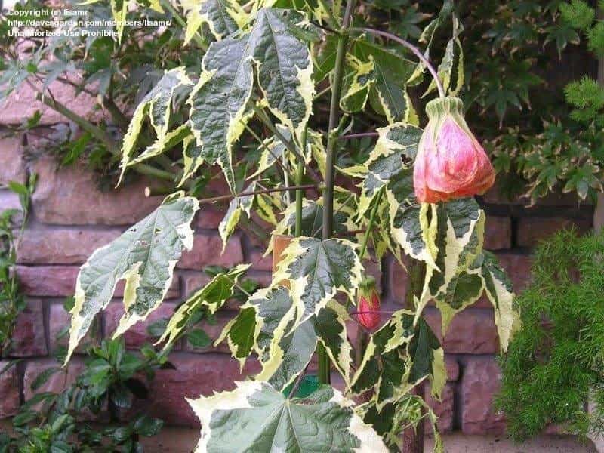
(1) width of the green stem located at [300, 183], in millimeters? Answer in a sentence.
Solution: The real width of the green stem located at [300, 183] is roughly 3 millimeters.
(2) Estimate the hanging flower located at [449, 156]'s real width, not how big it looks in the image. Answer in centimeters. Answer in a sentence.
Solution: A grasp on the hanging flower located at [449, 156] requires a jaw opening of about 3.8 centimeters.
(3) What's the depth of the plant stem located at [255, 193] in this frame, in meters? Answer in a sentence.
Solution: The camera sees the plant stem located at [255, 193] at a depth of 0.581 meters.
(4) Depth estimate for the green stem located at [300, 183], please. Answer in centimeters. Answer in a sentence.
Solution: From where the picture was taken, the green stem located at [300, 183] is about 64.3 centimeters away.
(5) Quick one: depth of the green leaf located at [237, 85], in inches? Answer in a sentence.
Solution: The camera sees the green leaf located at [237, 85] at a depth of 20.1 inches.
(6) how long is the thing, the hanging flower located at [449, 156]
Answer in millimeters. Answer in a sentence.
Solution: The estimated length of the hanging flower located at [449, 156] is 54 millimeters.
